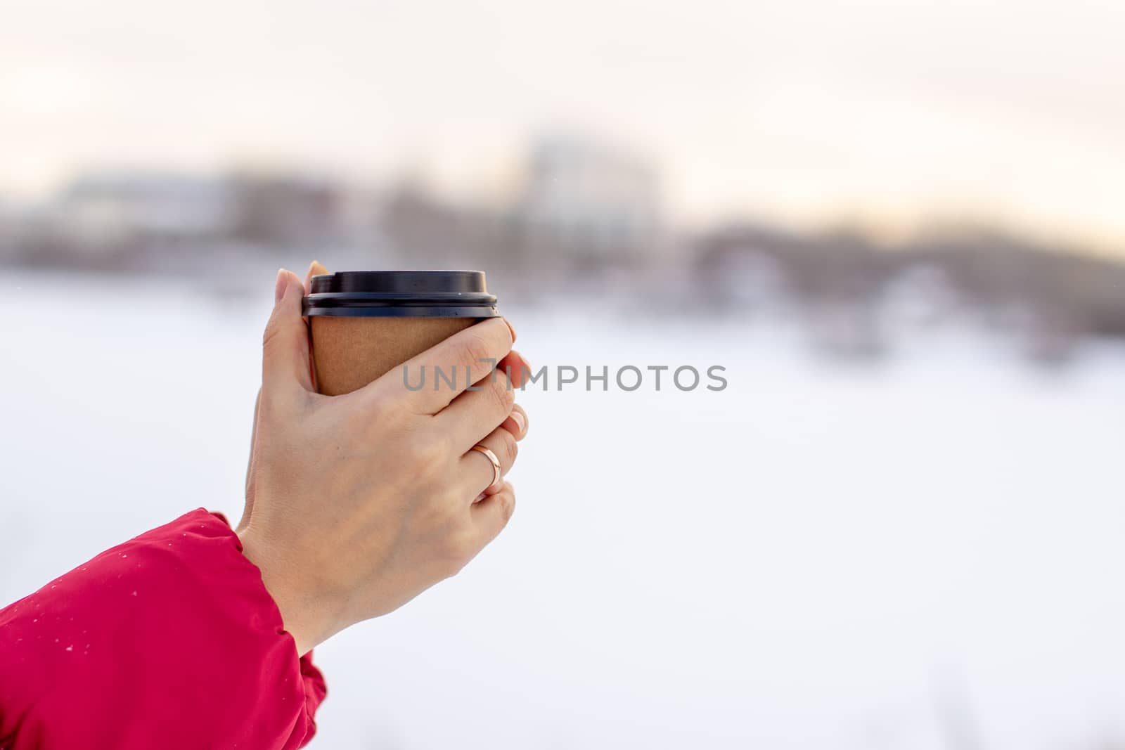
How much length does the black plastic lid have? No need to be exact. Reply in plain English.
The length of the black plastic lid is about 9 cm.
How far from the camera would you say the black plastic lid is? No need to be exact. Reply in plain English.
The black plastic lid lies at roughly 42 cm from the camera.
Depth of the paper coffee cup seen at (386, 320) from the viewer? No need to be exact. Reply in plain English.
By my estimate, the paper coffee cup seen at (386, 320) is 43 cm from the camera.
